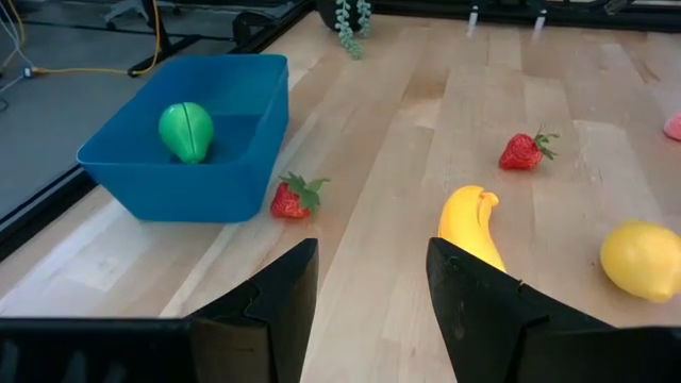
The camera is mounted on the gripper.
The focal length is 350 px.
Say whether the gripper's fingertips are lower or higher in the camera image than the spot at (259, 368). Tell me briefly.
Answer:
In the camera image, the gripper's fingertips appear higher than the spot at (259, 368).
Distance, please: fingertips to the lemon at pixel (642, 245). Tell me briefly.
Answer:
Around 19.4 centimetres to the lemon at pixel (642, 245).
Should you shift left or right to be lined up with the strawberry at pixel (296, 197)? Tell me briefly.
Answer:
Left, as far as I can tell.
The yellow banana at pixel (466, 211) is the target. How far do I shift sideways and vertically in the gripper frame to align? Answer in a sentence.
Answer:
The in-plane displacement from the gripper axis to the yellow banana at pixel (466, 211) amounts to 7.4 centimetres right and 3.6 centimetres down.
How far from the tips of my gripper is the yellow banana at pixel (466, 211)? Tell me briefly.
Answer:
About 14.7 centimetres from the yellow banana at pixel (466, 211).
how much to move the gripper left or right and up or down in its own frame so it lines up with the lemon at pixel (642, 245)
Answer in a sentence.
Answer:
The alignment correction needed for the lemon at pixel (642, 245) in the end effector's frame is 16.8 centimetres right and 4.3 centimetres down.
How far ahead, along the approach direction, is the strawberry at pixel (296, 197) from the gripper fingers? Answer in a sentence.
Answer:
It's 14.8 centimetres.
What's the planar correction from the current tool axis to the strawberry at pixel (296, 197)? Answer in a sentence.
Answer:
To line the gripper up with the strawberry at pixel (296, 197) in its own frame, it should move 4.6 centimetres left and 3.6 centimetres down.
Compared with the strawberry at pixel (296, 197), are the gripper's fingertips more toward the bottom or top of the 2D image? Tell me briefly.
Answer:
The gripper's fingertips are nearer the bottom of the 2D image than the strawberry at pixel (296, 197).
